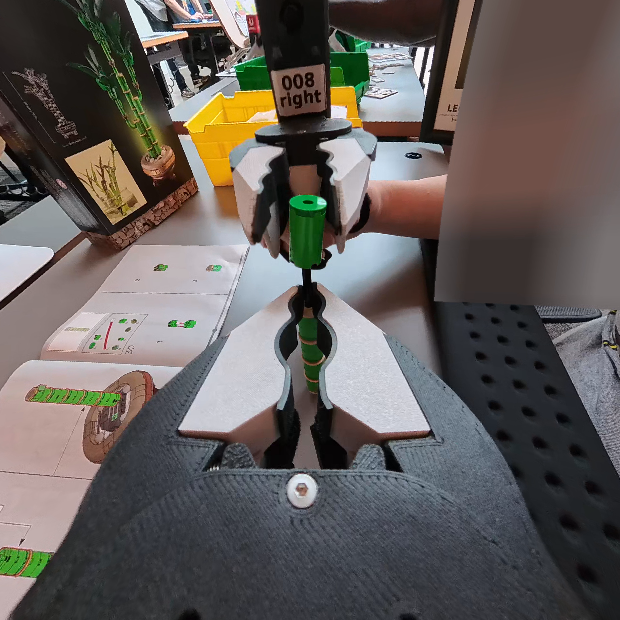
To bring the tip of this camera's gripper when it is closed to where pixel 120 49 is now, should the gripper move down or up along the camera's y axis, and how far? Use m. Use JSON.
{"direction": "up", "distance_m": 0.303}

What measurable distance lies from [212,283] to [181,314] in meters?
0.054

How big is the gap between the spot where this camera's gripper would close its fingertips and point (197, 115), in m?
0.478

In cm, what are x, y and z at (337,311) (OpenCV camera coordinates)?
(1.1, 0.1, 10.9)

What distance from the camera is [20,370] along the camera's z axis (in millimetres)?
244

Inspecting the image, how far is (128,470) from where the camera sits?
5.7cm

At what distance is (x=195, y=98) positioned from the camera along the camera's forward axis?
0.859 metres

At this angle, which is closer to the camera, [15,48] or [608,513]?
[608,513]

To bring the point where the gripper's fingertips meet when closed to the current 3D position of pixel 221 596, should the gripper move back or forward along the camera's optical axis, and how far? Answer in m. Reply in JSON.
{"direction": "back", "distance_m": 0.114}

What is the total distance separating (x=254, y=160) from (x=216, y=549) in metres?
0.168

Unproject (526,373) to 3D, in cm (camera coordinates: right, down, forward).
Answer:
(17.7, 5.2, 21.3)

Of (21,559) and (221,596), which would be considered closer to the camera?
(221,596)

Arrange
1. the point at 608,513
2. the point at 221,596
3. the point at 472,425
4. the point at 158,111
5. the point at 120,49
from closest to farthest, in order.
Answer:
1. the point at 221,596
2. the point at 472,425
3. the point at 608,513
4. the point at 120,49
5. the point at 158,111

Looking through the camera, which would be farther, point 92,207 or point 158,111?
point 158,111

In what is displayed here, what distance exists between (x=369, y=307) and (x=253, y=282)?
0.473 ft

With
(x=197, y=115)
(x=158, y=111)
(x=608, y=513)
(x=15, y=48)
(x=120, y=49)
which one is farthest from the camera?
(x=197, y=115)

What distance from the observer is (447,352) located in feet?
0.763

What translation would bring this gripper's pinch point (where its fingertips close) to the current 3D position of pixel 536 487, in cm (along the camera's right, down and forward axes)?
(14.3, 12.6, 1.1)

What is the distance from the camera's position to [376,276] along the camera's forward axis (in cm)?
32.0

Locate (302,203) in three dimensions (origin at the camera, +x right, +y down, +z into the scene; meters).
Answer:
(-0.003, -0.045, 0.109)

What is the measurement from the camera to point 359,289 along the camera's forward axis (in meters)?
0.308

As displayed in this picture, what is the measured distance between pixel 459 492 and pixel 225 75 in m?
1.487

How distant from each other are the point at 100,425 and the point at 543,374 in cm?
36.3

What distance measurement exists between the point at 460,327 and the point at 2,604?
37.3 cm

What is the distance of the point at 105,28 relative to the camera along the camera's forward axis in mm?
299

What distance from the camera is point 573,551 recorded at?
5.69 inches

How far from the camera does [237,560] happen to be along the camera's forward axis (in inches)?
1.65
